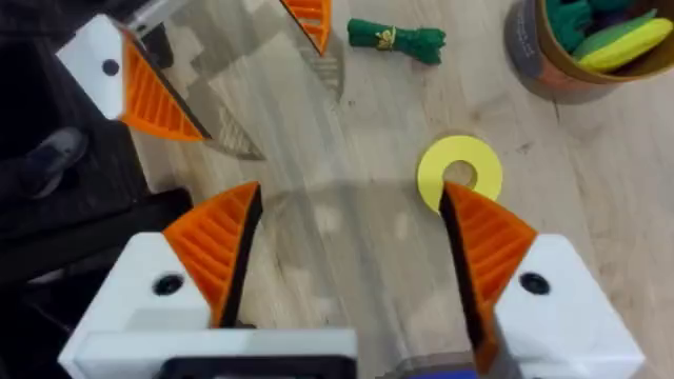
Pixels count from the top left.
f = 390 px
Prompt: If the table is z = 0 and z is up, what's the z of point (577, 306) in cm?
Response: Its height is 33.4 cm.

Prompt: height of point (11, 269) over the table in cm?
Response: Its height is 20.1 cm.

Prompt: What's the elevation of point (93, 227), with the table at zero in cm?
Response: It's 13.7 cm up.

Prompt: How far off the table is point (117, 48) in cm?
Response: Its height is 17.8 cm.

